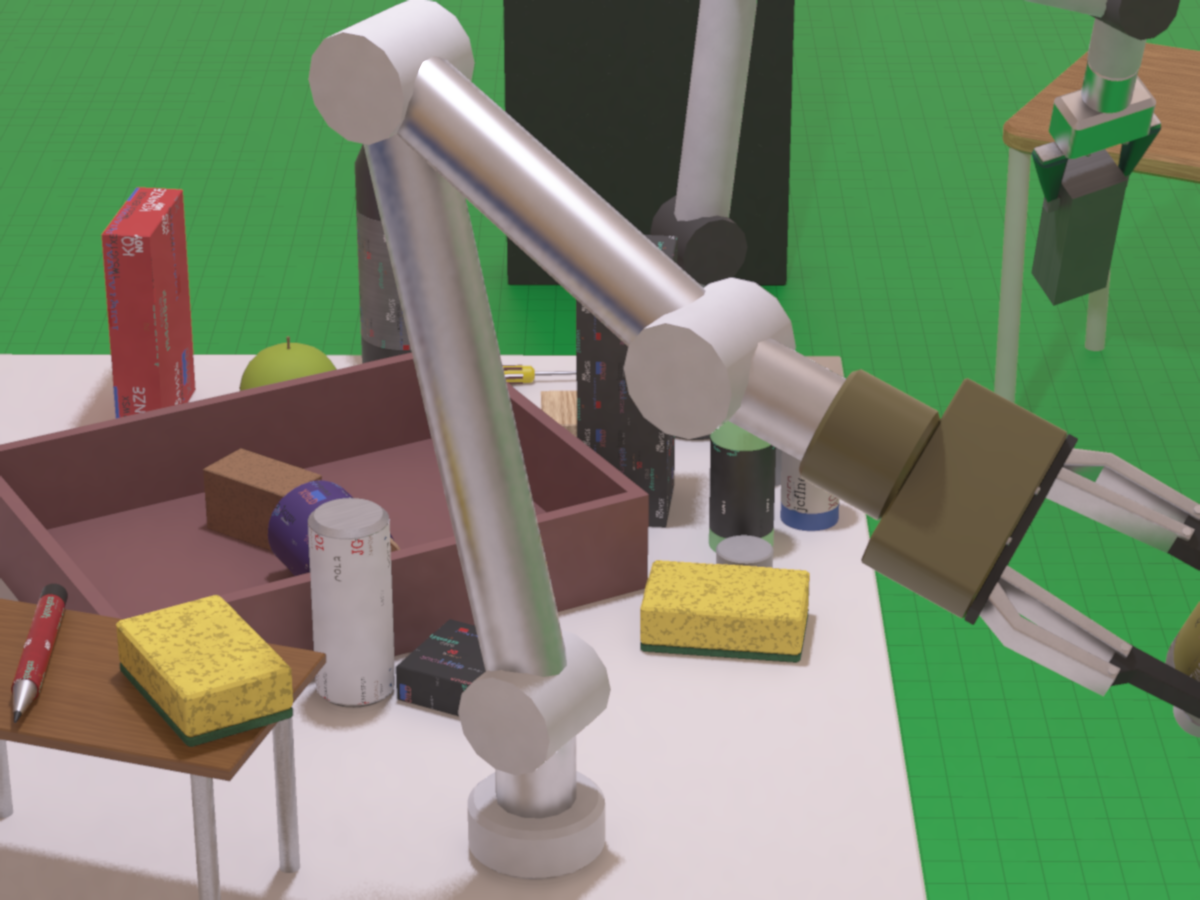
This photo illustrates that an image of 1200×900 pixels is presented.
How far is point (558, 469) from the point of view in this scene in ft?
7.37

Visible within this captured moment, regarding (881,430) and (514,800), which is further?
(514,800)

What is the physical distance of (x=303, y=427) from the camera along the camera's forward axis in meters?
2.33

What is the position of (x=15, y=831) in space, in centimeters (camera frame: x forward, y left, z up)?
(190.1, 36.4, -23.8)

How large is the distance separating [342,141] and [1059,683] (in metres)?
2.04

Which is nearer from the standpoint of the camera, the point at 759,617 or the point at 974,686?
the point at 759,617

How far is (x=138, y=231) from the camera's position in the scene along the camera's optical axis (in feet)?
7.63

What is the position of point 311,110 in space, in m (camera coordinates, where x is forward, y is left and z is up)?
(5.300, 0.501, 0.590)

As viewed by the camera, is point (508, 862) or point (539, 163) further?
point (508, 862)

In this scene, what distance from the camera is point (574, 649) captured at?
1841 mm

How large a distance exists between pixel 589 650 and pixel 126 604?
0.45 metres

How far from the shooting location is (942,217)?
4.85 metres

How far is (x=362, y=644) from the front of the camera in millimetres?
2010

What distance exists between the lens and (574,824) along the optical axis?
72.64 inches

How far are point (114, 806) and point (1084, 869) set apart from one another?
5.018 ft

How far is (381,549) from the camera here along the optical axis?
199.1cm

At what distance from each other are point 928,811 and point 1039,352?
4.057 ft
